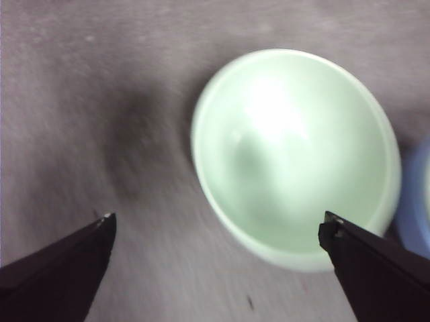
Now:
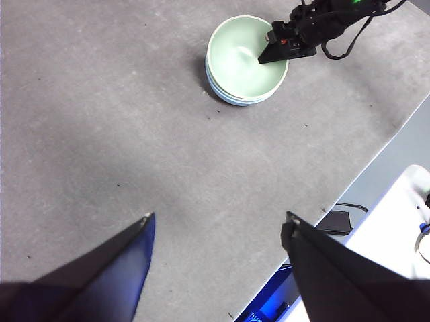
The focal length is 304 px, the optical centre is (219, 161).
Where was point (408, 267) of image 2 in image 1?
out of view
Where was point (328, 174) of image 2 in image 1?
out of view
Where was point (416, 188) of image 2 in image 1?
out of view
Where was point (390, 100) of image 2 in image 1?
out of view
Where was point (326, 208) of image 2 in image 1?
out of view
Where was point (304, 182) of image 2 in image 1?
out of view
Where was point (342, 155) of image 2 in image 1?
out of view
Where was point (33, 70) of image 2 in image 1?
out of view
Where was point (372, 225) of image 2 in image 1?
out of view
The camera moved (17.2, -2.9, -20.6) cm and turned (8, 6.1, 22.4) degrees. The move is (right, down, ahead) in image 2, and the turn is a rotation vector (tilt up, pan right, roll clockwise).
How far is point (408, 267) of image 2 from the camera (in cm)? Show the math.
In image 1: out of view, so can't triangulate
Estimated depth: about 48.6 cm
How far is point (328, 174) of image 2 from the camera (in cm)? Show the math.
In image 1: out of view, so can't triangulate
Estimated depth: about 53.9 cm
